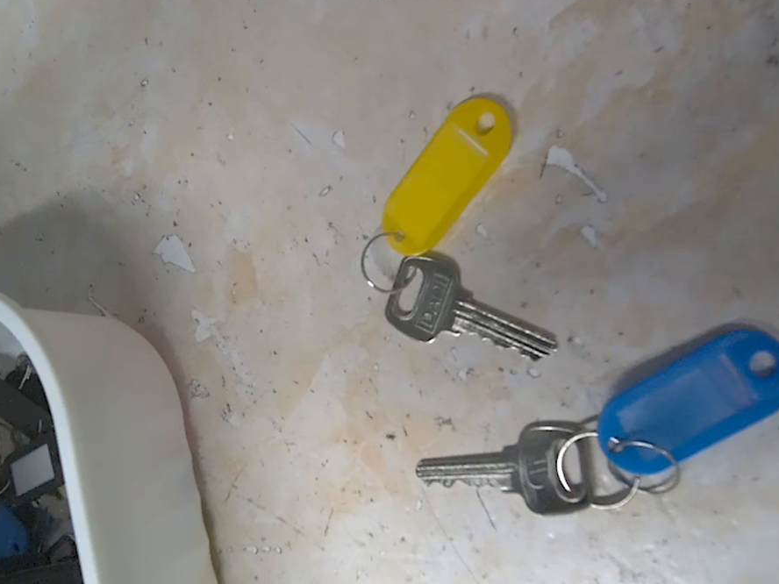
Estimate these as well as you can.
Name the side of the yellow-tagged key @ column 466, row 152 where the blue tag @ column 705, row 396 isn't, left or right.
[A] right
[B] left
B
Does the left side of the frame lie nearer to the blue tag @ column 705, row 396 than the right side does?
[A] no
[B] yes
A
